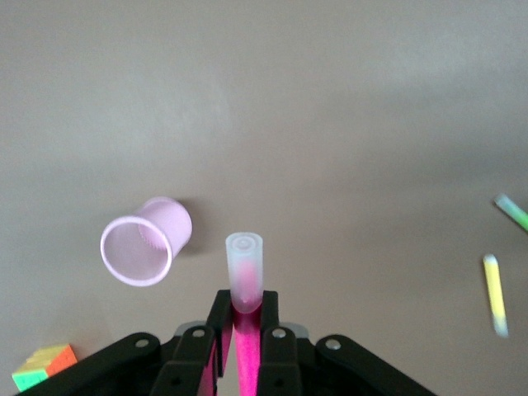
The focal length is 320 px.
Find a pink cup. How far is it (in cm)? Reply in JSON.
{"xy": [142, 242], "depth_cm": 47.6}
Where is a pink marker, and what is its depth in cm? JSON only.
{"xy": [242, 245], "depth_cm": 14.4}
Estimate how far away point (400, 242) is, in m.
0.47
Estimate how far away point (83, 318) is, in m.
0.54
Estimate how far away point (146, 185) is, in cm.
46.8
